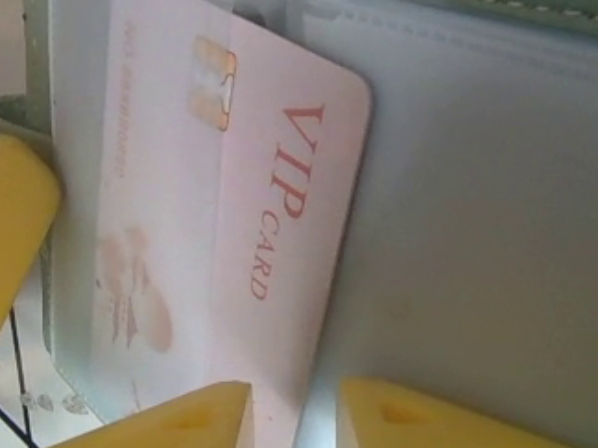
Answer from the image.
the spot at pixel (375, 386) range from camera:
87mm
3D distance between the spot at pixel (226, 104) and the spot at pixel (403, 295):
36mm
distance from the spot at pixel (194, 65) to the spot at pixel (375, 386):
51mm
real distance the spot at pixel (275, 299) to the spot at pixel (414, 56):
41mm
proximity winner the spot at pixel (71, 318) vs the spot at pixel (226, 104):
the spot at pixel (226, 104)
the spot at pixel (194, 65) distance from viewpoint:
104mm
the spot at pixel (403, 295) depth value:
88mm
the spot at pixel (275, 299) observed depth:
103mm
